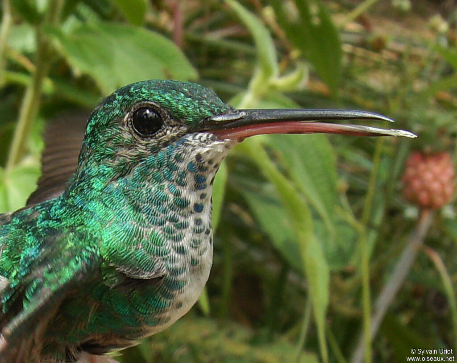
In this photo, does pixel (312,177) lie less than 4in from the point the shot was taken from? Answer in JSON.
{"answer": false}
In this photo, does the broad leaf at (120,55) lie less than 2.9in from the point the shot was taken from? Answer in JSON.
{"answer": false}
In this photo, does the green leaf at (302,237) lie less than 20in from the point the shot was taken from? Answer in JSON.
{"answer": true}
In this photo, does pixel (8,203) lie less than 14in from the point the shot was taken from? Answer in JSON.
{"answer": true}
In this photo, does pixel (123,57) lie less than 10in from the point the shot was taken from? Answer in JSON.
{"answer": true}
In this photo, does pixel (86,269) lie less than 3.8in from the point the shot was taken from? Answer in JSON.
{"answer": false}
